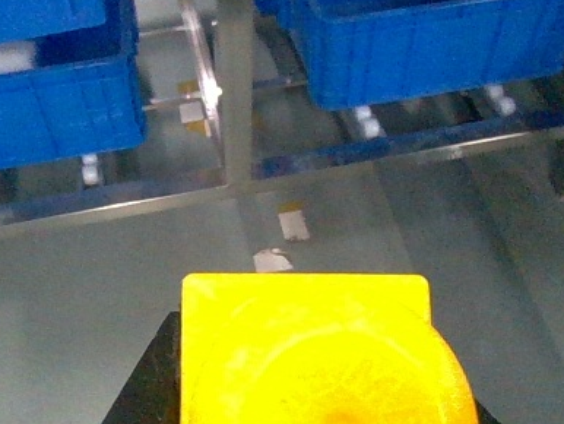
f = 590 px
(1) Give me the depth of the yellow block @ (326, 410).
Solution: 6.5 cm
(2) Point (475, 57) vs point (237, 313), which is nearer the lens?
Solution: Point (237, 313)
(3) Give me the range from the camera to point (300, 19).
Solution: 94.1 cm
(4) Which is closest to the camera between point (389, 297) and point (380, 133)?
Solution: Point (389, 297)
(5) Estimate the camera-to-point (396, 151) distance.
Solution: 92.0 cm
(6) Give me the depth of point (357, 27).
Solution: 84.5 cm
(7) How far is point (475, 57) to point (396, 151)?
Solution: 19.6 cm
